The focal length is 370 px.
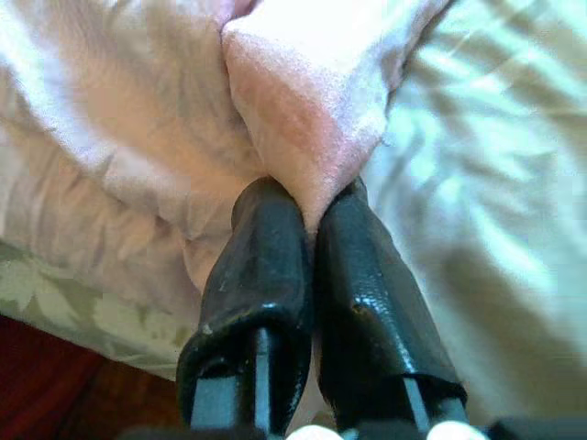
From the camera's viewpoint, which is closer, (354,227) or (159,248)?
(354,227)

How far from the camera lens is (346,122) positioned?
69mm

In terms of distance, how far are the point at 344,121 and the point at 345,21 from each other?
0.093 feet

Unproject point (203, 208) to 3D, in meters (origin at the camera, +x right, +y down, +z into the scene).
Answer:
(-0.026, -0.002, 0.111)

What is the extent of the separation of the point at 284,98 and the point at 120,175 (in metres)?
0.081

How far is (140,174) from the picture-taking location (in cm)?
12.2

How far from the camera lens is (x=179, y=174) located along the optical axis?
11.5cm

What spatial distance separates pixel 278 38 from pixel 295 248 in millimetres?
43

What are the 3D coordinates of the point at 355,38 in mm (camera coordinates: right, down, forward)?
(14, -39, 80)

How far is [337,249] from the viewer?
6.1 cm

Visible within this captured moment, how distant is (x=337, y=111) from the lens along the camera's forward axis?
68 millimetres

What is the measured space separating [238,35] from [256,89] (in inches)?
0.54

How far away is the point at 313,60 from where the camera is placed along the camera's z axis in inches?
2.80

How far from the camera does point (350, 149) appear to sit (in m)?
0.068

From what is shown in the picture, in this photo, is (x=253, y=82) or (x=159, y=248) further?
(x=159, y=248)

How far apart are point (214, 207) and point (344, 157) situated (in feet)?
0.173

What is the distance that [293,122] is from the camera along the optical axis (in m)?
0.069

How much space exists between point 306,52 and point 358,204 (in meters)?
0.032

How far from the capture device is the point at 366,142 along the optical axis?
0.071 meters

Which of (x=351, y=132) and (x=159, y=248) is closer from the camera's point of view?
(x=351, y=132)

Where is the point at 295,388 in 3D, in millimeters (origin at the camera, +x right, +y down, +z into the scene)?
(1, 30, 64)
